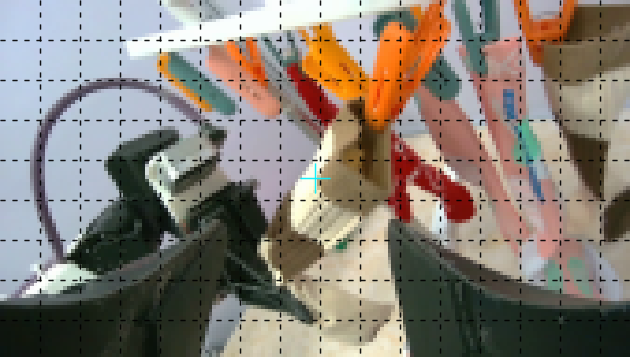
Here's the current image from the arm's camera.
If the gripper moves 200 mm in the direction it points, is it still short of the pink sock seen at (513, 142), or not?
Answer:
No.
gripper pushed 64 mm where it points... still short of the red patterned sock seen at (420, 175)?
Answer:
Yes.
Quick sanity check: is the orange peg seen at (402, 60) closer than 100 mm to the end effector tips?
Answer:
Yes.
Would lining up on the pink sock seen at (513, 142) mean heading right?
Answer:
Yes.
